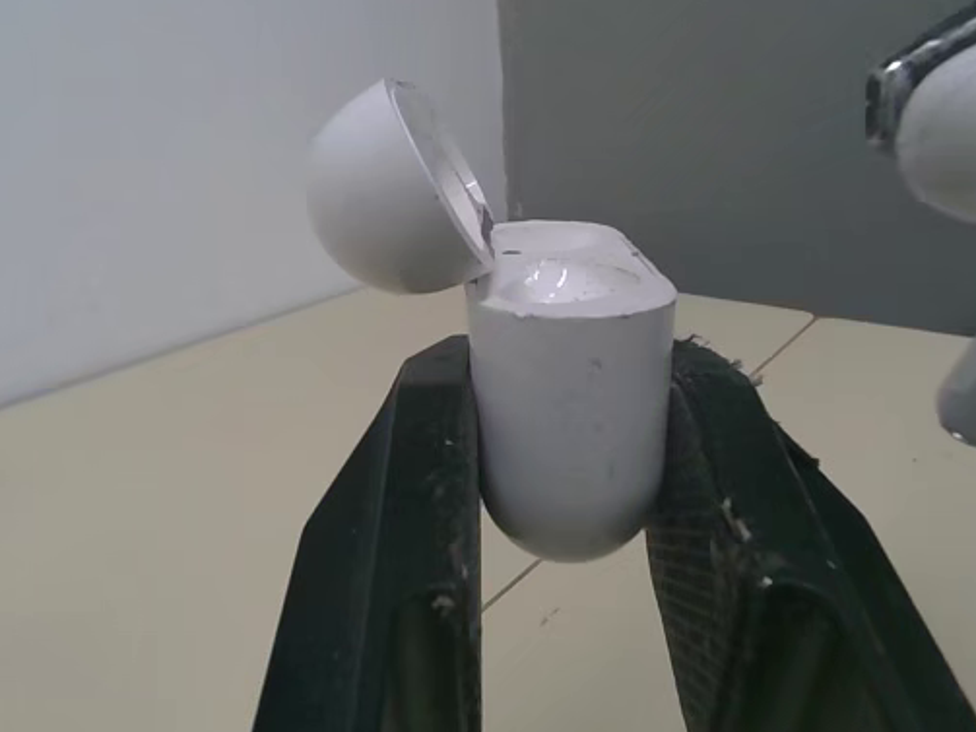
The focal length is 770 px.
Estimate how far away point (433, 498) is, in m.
0.063
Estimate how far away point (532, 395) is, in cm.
7.2
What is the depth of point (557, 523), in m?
0.075
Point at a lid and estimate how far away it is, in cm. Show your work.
Location: (396, 199)
Edges: (339, 112), (445, 288)
Size in pixels = sqrt((445 - 339)^2 + (288 - 112)^2) = 205 px
True size ≈ 2.0 cm
Distance = focal length * true size / size in pixels = 770 * 2.0 / 205 = 7.5 cm
